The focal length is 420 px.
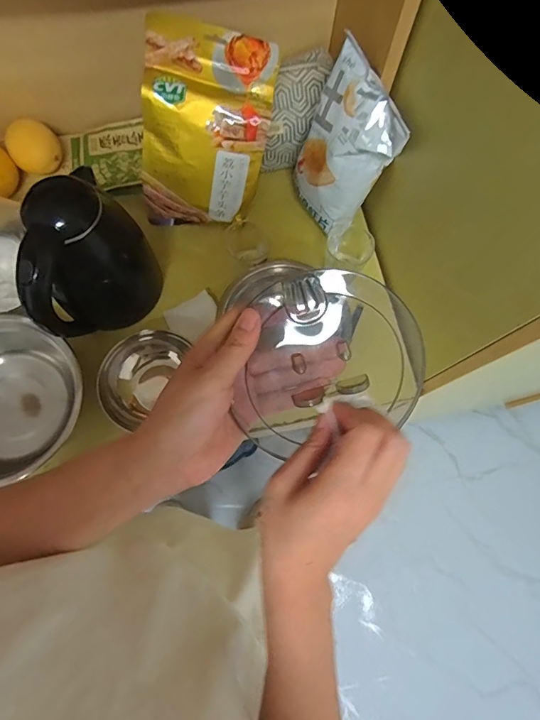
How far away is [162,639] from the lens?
0.878 feet

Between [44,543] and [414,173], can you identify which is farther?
[414,173]

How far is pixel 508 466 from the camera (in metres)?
1.43

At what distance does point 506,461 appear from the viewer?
1423 mm

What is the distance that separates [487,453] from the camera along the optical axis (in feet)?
4.65

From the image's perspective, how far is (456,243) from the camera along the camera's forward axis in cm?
68.0

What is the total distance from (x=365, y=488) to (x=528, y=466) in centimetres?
145.1

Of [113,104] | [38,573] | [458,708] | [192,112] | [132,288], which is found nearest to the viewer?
[38,573]

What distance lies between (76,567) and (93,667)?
6.9 cm

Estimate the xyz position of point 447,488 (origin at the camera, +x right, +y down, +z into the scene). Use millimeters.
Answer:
(613, 444, 1438)

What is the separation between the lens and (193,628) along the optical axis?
0.29 m

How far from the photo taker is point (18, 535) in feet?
0.89

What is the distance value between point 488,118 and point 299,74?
0.929 feet

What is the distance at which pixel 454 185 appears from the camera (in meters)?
0.63

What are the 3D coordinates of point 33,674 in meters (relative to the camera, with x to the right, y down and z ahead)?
(-0.117, 0.156, 0.206)

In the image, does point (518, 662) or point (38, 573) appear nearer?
point (38, 573)

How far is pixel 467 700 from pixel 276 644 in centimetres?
144.6

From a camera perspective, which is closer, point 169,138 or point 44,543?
point 44,543

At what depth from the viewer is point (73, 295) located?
0.58 m

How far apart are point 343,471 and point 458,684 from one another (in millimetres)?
1500

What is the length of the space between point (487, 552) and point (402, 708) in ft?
1.82

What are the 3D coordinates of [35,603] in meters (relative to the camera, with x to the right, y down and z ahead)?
(-0.135, 0.141, 0.241)

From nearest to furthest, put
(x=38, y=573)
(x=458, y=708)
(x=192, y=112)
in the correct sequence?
(x=38, y=573) → (x=192, y=112) → (x=458, y=708)
